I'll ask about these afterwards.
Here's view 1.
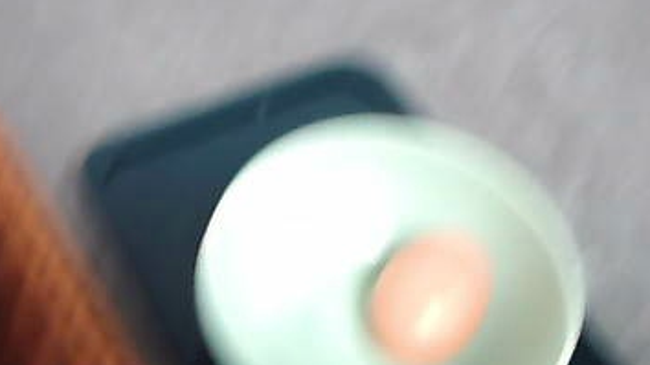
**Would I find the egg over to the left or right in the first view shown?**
right

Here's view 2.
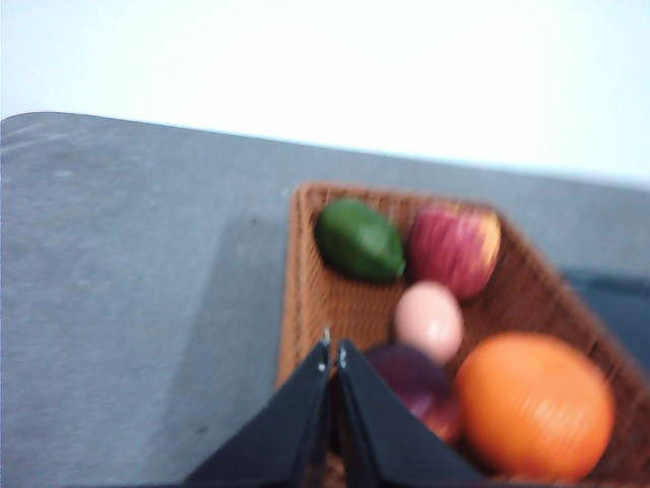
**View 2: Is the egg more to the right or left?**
right

